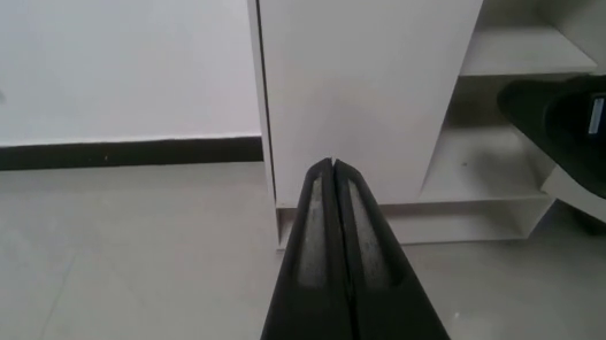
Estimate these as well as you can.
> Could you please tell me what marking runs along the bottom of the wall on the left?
A plain dark horizontal band
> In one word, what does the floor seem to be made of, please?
Tile
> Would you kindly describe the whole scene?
A pair of dark gripper fingers points forward over a pale, shiny floor towards a white cabinet with open shelves on its right side. A white wall with a dark strip along its base is on the left. A dark, rounded object with a small silvery strip comes into view at the right edge.
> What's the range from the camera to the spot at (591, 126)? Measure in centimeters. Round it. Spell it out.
Thirty-one centimetres.
